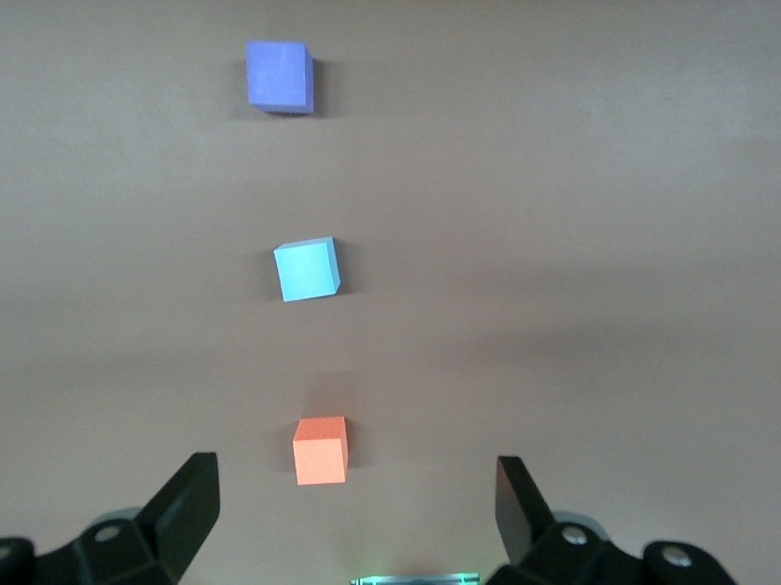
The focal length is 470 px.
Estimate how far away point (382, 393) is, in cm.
63.6
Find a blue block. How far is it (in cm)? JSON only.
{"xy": [306, 268], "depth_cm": 53.1}
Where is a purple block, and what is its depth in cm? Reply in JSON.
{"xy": [278, 76], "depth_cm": 48.5}
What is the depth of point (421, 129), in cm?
55.9
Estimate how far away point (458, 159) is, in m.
0.569
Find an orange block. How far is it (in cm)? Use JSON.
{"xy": [319, 451], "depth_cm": 59.0}
